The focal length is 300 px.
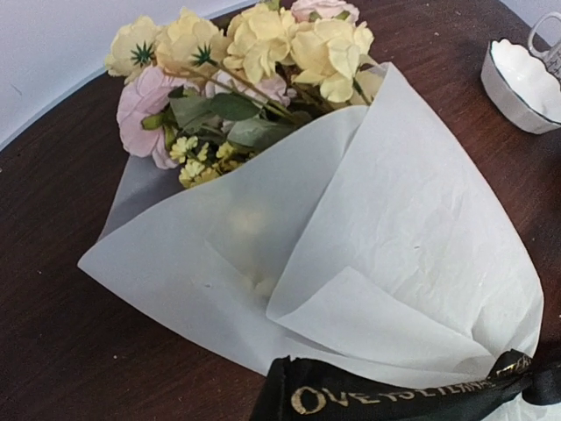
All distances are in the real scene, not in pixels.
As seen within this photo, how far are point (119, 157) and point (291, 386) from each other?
248 mm

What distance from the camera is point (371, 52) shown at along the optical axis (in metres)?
0.291

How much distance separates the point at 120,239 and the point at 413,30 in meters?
0.407

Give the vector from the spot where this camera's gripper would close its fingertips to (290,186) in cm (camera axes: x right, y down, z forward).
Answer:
(0.0, -7.0, 5.8)

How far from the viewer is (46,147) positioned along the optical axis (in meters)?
0.241

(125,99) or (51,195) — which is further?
(51,195)

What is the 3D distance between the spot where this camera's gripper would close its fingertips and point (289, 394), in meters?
0.024

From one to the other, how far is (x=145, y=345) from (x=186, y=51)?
0.215 m

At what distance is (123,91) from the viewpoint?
6.79 inches

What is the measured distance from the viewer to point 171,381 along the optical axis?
0.602 feet

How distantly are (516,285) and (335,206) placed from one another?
0.132 m

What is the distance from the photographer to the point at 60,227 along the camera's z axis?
214 millimetres

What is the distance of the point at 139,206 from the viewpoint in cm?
22.0

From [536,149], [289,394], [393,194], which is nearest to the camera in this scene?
[289,394]

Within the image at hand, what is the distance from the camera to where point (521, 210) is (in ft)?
0.780

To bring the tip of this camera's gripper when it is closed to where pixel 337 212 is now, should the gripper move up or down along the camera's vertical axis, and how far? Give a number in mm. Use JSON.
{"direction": "up", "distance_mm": 56}

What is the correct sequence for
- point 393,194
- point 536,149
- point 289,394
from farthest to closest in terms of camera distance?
point 536,149
point 393,194
point 289,394

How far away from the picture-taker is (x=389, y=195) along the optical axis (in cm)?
13.8

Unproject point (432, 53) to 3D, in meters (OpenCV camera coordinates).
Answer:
(0.182, -0.207, 0.300)

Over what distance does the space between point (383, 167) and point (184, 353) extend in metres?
0.181

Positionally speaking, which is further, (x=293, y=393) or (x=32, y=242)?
(x=32, y=242)

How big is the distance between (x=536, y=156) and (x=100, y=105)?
0.502m

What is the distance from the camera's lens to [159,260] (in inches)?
6.10

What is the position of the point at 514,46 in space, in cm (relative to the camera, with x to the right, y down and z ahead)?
(30.5, -23.2, 26.8)

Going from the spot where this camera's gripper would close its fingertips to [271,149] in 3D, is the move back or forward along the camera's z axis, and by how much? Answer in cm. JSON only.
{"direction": "forward", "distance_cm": 6.3}

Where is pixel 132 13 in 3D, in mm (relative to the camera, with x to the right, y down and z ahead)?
(-186, -246, 260)
